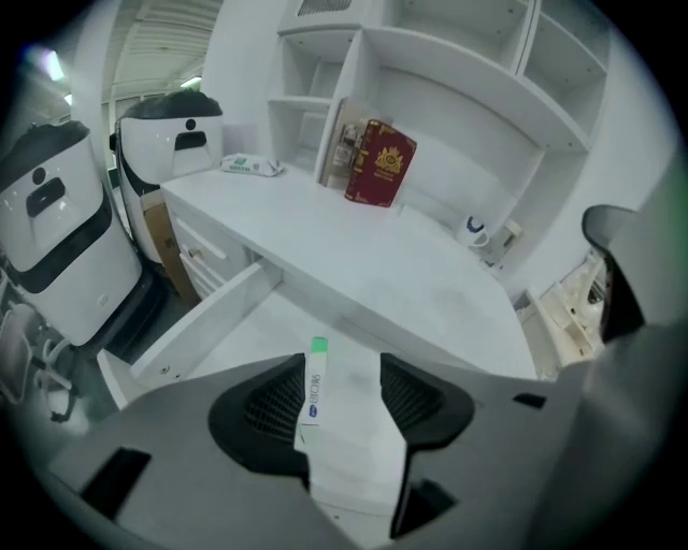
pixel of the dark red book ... (378, 163)
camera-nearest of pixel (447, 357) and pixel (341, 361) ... pixel (447, 357)
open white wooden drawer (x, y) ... (204, 316)
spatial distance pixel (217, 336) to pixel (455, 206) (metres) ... 0.81
